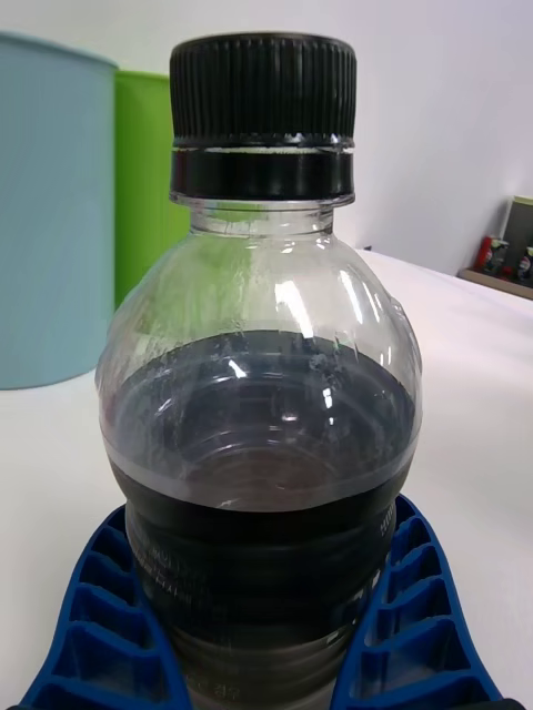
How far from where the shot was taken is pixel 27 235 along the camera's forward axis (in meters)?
0.28

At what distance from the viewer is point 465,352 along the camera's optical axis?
1.626 feet

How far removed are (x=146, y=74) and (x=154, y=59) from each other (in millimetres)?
163

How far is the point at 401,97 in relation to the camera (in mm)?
801

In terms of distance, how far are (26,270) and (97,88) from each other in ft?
0.41

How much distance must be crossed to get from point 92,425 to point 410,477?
0.22 metres

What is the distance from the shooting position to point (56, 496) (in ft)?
0.79

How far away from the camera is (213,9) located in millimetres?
483

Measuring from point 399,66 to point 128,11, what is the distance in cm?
52.8

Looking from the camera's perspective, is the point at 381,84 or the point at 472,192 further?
the point at 472,192

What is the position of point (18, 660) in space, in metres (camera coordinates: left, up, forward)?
(0.094, -0.116, 0.165)

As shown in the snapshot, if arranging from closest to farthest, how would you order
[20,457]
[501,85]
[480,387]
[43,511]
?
[43,511]
[20,457]
[480,387]
[501,85]

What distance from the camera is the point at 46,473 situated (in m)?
0.25

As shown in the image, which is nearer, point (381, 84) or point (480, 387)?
point (480, 387)

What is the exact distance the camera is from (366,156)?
0.81 meters

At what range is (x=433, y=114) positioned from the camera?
90.7cm

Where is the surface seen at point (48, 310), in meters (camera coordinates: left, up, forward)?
(0.154, 0.034, 0.310)

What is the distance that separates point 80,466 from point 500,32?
1.22 m

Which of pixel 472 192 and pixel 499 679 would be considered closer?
pixel 499 679

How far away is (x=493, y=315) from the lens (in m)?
0.64

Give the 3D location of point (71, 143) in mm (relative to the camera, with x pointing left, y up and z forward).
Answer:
(123, 136, 275)

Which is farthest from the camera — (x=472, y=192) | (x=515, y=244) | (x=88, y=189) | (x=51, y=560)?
(x=515, y=244)

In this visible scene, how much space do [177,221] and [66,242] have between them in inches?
4.52
